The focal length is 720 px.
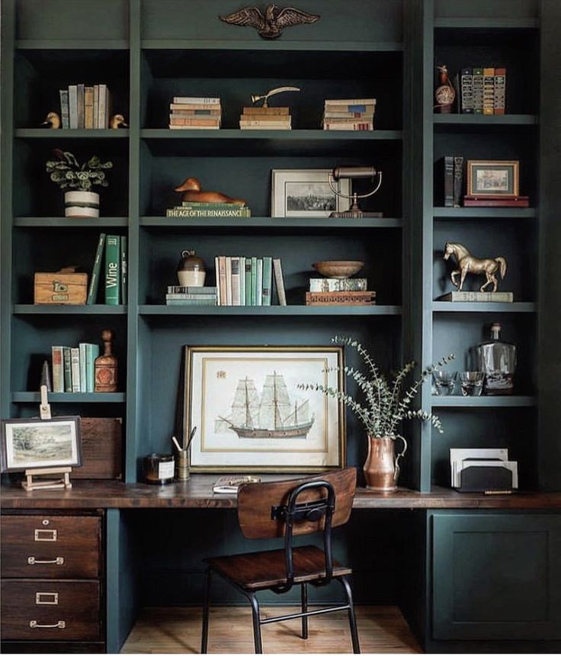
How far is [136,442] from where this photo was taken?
3.09 metres

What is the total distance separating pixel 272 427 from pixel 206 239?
0.95 metres

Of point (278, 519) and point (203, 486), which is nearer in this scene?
point (278, 519)

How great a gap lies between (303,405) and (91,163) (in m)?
1.47

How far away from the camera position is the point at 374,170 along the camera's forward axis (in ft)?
10.7

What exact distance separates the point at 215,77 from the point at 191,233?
0.76m

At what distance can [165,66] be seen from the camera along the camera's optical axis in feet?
10.8

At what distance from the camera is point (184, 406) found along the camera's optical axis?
3.35 meters

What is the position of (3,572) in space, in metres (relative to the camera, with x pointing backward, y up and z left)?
(-2.80, -0.96, 1.08)

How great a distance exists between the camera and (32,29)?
313 cm

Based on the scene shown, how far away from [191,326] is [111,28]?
1.37m

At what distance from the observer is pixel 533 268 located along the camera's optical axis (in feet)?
10.3

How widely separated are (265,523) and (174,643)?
905 millimetres

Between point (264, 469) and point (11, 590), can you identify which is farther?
point (264, 469)

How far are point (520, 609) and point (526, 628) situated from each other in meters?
0.08

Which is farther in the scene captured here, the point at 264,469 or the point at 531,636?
the point at 264,469

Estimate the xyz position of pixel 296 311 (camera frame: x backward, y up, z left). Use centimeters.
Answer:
(-311, 7, -7)

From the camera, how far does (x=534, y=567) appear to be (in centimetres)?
282

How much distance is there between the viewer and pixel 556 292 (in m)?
3.04

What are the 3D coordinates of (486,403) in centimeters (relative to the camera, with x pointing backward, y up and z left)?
(-303, -32, -87)

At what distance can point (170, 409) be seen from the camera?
11.2ft
